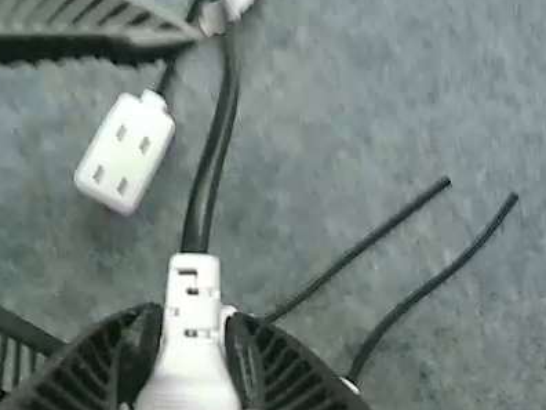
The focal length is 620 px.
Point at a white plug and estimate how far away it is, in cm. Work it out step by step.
Pixel: (120, 162)
Edges: (100, 201), (157, 94)
Size in pixels = √((157 − 100)² + (201 − 94)²) = 121 px
Real size ≈ 5.9 cm
Depth = focal length × real size / size in pixels = 620 × 5.9 / 121 = 30.2 cm
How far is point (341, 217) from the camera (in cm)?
31.1
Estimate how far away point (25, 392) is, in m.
0.096
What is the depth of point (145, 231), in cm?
30.2
